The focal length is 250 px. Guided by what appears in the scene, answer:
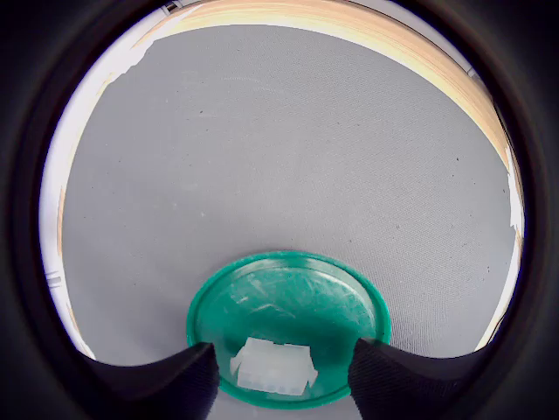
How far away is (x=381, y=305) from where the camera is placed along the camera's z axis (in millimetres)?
80

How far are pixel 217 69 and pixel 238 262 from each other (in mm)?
91

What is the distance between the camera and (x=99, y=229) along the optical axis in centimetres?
10.0

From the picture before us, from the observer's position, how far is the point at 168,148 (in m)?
0.096

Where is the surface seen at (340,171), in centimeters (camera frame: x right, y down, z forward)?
(2.2, -1.7, 9.0)

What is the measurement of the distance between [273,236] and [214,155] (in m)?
0.040

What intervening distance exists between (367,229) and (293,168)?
36mm

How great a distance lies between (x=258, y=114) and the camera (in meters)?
0.093

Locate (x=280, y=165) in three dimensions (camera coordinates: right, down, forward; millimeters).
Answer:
(0, -19, 92)

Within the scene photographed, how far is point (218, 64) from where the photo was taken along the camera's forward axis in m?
0.096

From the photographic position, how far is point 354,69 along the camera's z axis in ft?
0.295

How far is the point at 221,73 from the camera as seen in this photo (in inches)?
3.75

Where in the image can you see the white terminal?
(273, 367)

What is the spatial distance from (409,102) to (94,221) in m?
0.185

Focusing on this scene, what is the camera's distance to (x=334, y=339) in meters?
0.084
